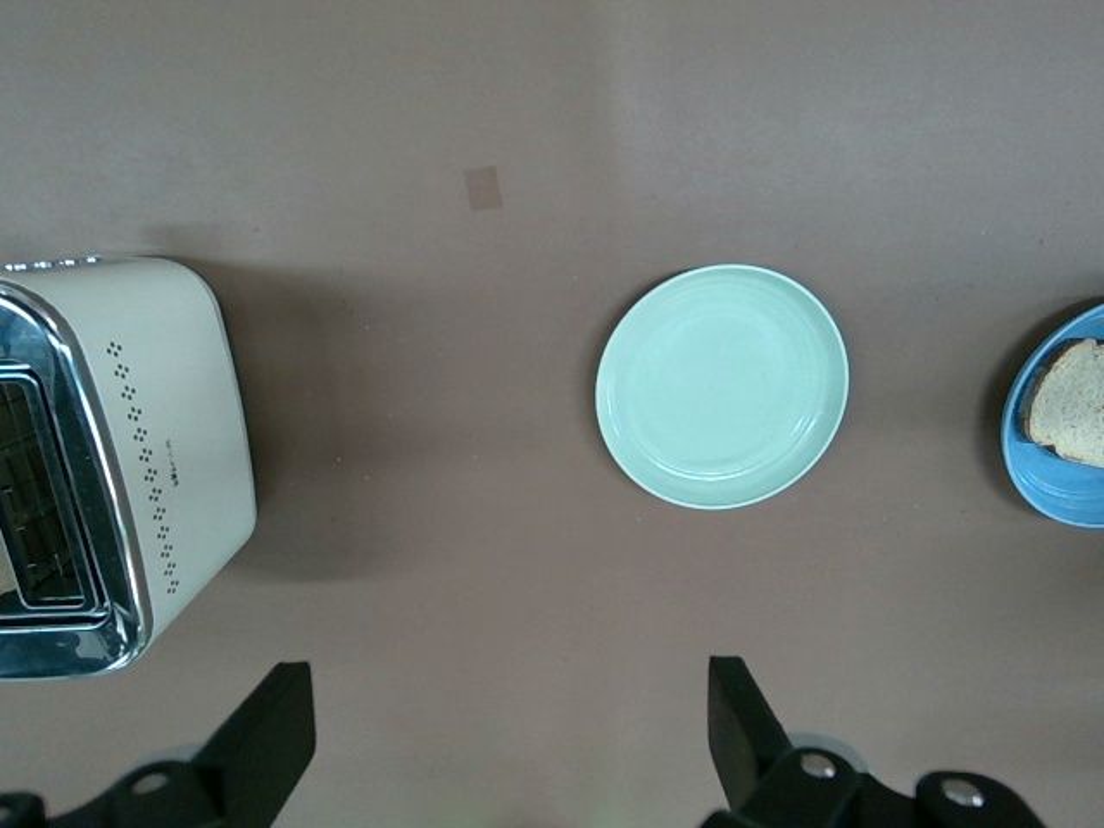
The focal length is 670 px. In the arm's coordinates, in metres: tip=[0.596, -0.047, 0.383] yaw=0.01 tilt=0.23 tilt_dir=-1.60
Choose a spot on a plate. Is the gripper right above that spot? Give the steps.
Plate: pixel (721, 371)
Going straight down, the gripper lands at: (547, 346)
Offset right in the image: about 0.139 m
Offset up in the image: about -0.023 m
Image right, in the arm's axes = (cos(yaw), sin(yaw)) = (cos(0.01), sin(0.01)) = (1.000, 0.010)
Image up, in the arm's axes = (-sin(yaw), cos(yaw)) = (-0.010, 1.000)
Move = offset right * image right + offset up * image up = 0.139 * (1.000, 0.010) + (-0.023) * (-0.010, 1.000) = (0.139, -0.022) m
New position = tip + move = (0.596, -0.047) + (0.139, -0.022) = (0.735, -0.069) m
Distance to move = sqrt(0.139^2 + (-0.022)^2) = 0.141 m
Lined up (within 0.02 m)? 0.141 >= 0.02, so no
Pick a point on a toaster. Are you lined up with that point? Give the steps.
Toaster: pixel (128, 504)
Going straight down, the gripper lands at: (547, 346)
Offset right in the image: about -0.246 m
Offset up in the image: about -0.054 m
Image right, in the arm's axes = (cos(yaw), sin(yaw)) = (cos(0.01), sin(0.01)) = (1.000, 0.010)
Image up, in the arm's axes = (-sin(yaw), cos(yaw)) = (-0.010, 1.000)
Move = offset right * image right + offset up * image up = -0.246 * (1.000, 0.010) + (-0.054) * (-0.010, 1.000) = (-0.245, -0.056) m
New position = tip + move = (0.596, -0.047) + (-0.245, -0.056) = (0.351, -0.103) m
Distance to move = sqrt((-0.245)^2 + (-0.056)^2) = 0.251 m
Lined up (within 0.02 m)? 0.251 >= 0.02, so no
